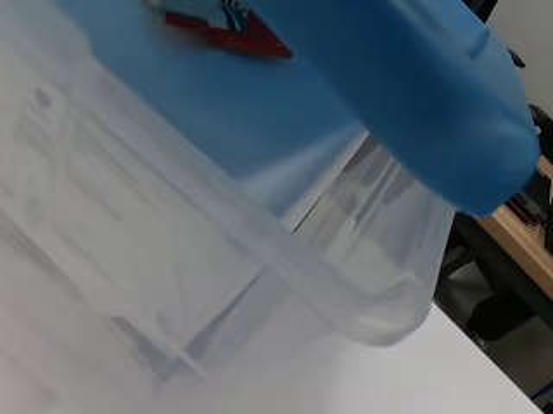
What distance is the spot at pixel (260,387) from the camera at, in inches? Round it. 14 inches
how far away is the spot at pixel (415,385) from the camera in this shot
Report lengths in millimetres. 441 millimetres
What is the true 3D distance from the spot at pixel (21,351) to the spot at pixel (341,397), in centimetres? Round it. 22 centimetres
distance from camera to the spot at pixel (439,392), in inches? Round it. 18 inches
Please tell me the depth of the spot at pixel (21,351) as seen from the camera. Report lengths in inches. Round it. 11 inches
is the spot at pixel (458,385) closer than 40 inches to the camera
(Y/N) Y
